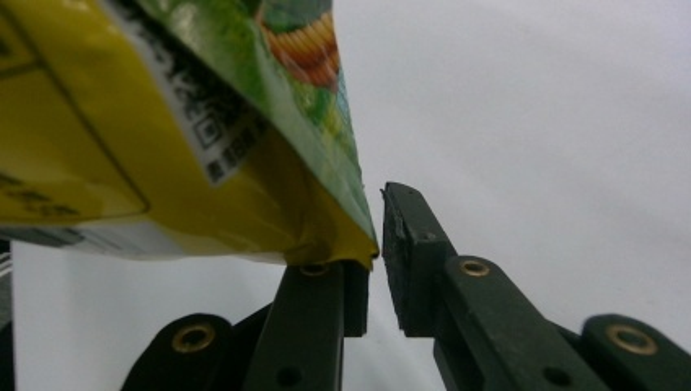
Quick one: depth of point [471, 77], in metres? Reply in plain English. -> Point [471, 77] sits 0.223 m from the camera.
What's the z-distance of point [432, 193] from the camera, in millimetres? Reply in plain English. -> Measured from the camera, point [432, 193] is 174 mm away.
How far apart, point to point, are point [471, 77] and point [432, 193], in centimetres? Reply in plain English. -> The estimated distance from point [432, 193] to point [471, 77] is 9.6 cm.
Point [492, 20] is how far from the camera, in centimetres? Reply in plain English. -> From where the picture was taken, point [492, 20] is about 25.9 cm away.
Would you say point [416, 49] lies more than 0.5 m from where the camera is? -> nope
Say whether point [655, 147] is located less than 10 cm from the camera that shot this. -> nope
